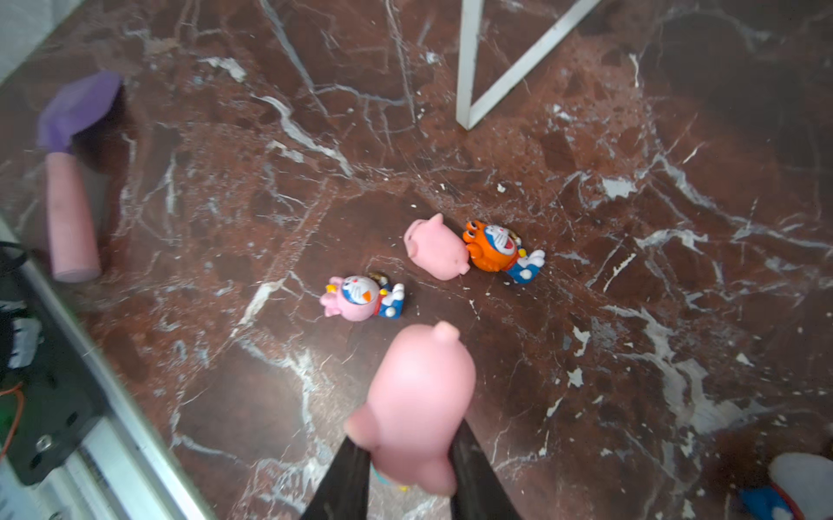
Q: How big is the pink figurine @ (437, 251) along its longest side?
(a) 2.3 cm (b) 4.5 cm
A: (b)
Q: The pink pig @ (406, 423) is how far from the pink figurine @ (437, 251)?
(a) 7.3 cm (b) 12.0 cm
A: (b)
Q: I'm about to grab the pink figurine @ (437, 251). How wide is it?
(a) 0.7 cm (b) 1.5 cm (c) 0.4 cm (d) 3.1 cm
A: (d)
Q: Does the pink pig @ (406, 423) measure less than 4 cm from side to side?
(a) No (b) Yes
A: (b)
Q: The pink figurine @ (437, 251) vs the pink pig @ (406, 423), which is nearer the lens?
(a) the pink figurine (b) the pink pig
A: (b)
